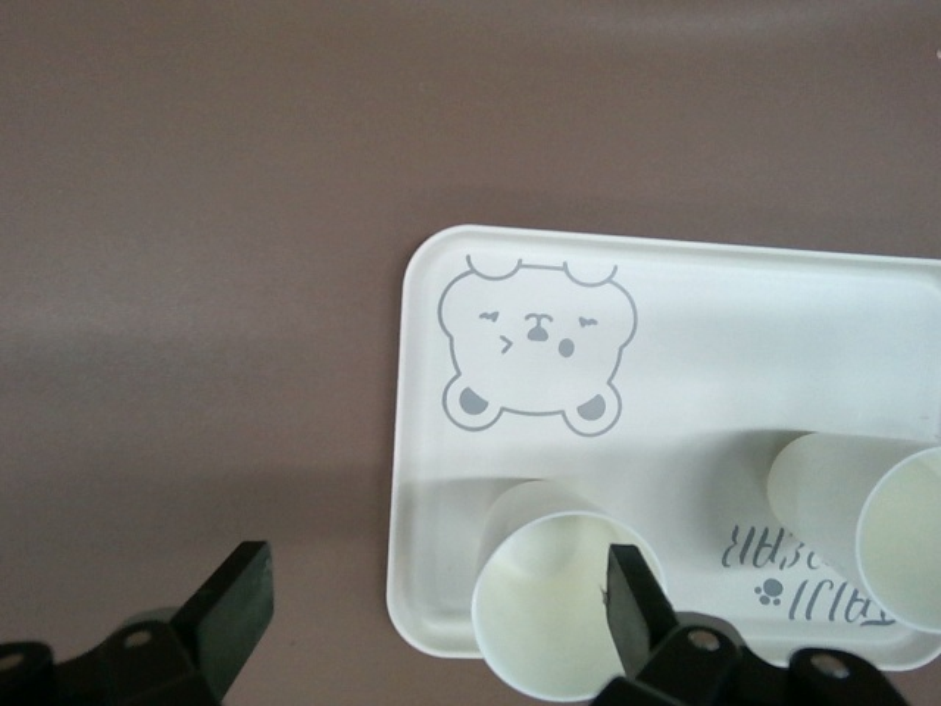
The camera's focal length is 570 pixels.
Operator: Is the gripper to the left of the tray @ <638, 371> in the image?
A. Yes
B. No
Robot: A
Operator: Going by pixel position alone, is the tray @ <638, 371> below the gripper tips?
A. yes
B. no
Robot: B
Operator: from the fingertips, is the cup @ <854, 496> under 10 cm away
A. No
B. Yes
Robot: A
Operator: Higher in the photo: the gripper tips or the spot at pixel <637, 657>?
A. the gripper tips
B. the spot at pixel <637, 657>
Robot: A
